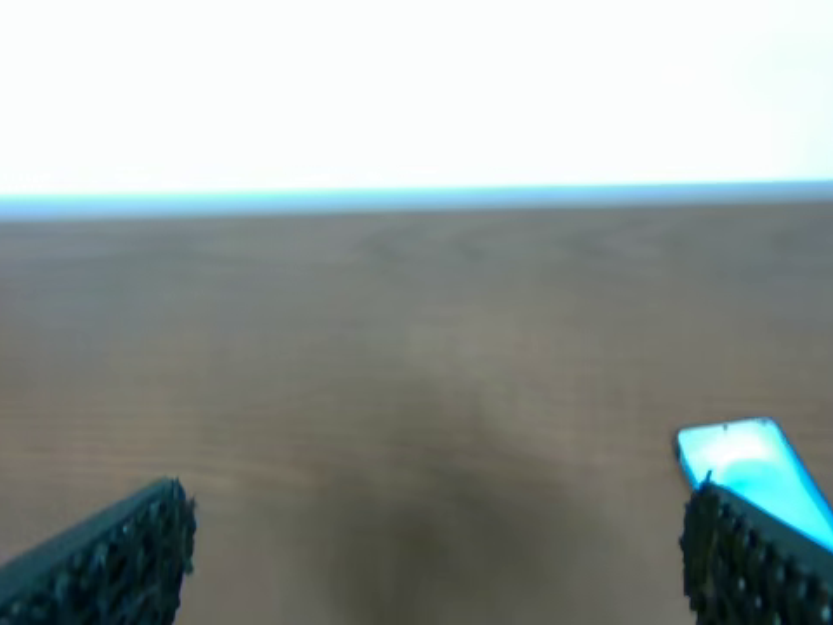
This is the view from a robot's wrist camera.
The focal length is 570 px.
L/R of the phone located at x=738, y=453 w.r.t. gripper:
right
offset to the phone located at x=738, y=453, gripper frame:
right by 19.6 cm, then down by 17.6 cm, then forward by 22.4 cm
